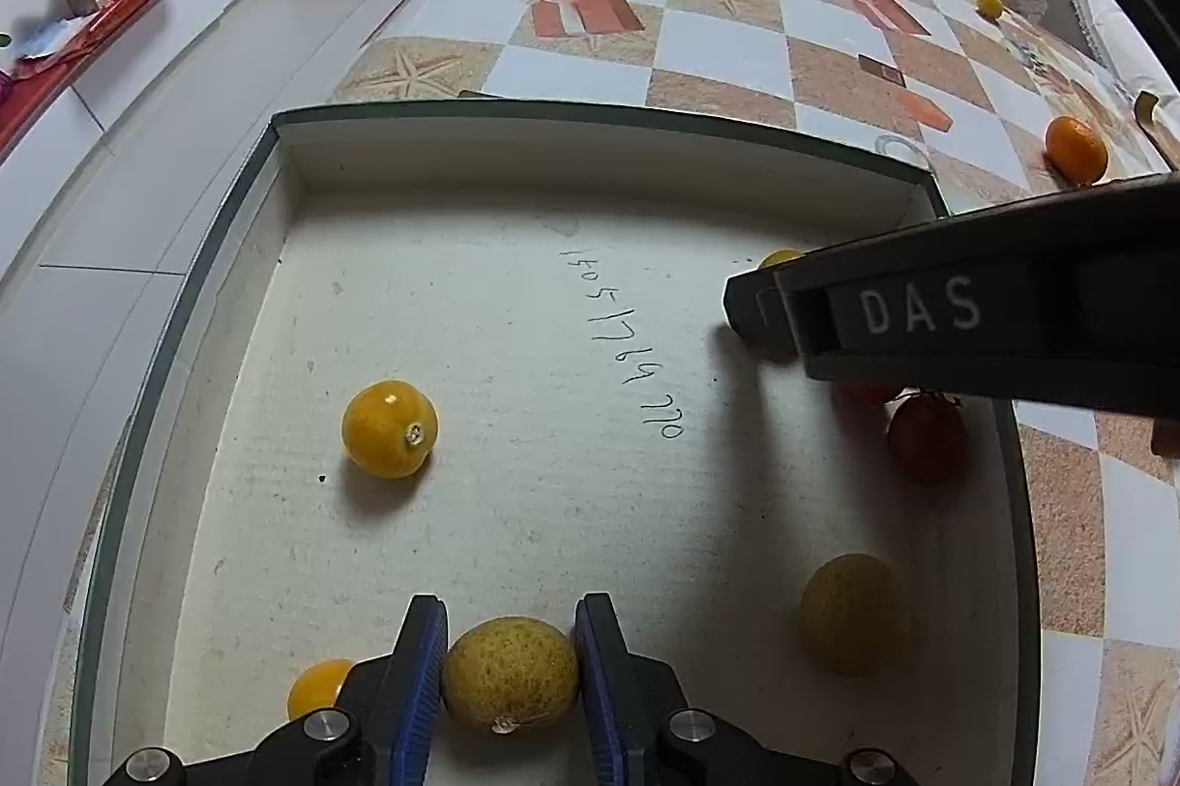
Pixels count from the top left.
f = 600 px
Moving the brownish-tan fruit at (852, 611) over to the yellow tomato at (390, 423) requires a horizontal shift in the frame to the left.
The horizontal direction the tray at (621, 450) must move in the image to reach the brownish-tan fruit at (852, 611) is right.
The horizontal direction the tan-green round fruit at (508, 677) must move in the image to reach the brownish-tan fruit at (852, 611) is right.
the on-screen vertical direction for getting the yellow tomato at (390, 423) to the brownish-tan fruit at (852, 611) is down
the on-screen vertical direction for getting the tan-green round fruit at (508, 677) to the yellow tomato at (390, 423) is up
